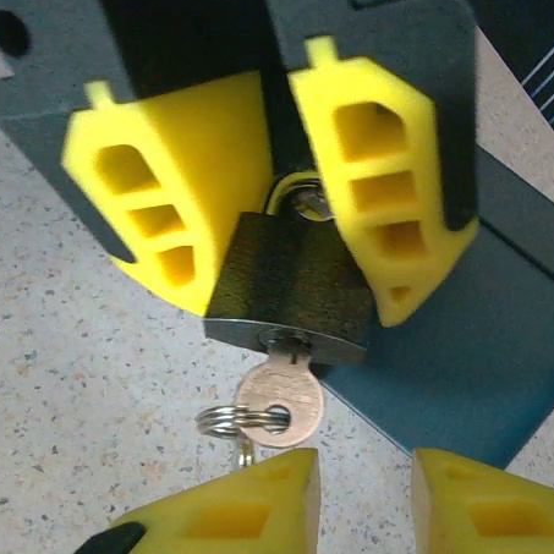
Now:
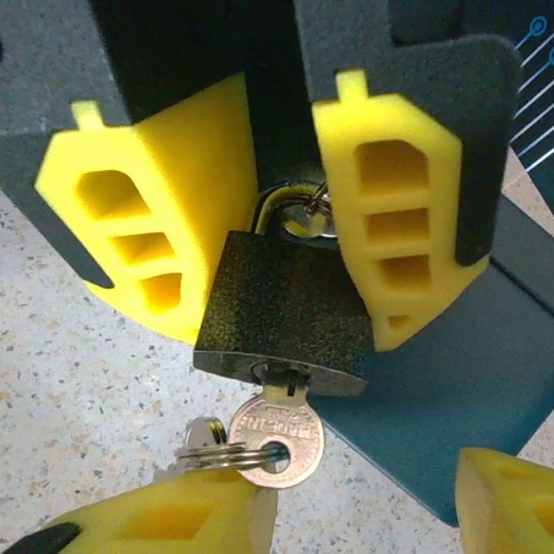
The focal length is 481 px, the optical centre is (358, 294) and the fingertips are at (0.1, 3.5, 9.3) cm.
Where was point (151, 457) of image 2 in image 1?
[207, 435]
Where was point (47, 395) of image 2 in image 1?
[116, 377]
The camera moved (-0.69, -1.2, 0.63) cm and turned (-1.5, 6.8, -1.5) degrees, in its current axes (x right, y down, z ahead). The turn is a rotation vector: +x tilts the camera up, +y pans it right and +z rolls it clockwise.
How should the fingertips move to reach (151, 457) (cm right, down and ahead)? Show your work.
Match in image 1: (207, 435)
Lens distortion: small
Without the rotation = (207, 435) rotated by (1.5, -6.8, 1.5) degrees = (139, 423)
Disparity in y = 423 − 457 = -34 px
Pixels from centre = 423 − 294 = 129 px
Depth = (focal length × move down − pixels from centre × move ahead) / disparity = (481 × (-1.2) − 129 × 0.63) / (-34) = (-577.2 − 81.27) / (-34) = -658.47 / (-34) = 19.4 cm
Right of the camera = (x − centre x) × depth / focal length = (151 − 358) × 19.4 / 481 = -8.3 cm
Down from the camera = (y − centre y) × depth / focal length = (457 − 294) × 19.4 / 481 = 6.6 cm
Offset = (right, down, depth) − fingertips = (-8.3, 6.6, 19.4) − (0.1, 3.5, 9.3) = (-8.4, 3.1, 10.1) cm
Between the fingers? no
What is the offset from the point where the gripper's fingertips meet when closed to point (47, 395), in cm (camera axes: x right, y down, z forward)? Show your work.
Match in image 1: (116, 377)
Lens distortion: small
Without the rotation = (116, 377) rotated by (1.5, -6.8, 1.5) degrees = (39, 362)
Disparity in y = 362 − 395 = -33 px
Pixels from centre = 362 − 294 = 68 px
Depth = (focal length × move down − pixels from centre × move ahead) / disparity = (481 × (-1.2) − 68 × 0.63) / (-33) = (-577.2 − 42.84) / (-33) = -620.04 / (-33) = 18.8 cm
Right of the camera ≈ -12.4 cm
Down from the camera ≈ 4.0 cm
Offset = (right, down, depth) − fingertips = (-12.4, 4.0, 18.8) − (0.1, 3.5, 9.3) = (-12.5, 0.5, 9.5) cm
Between the fingers? no
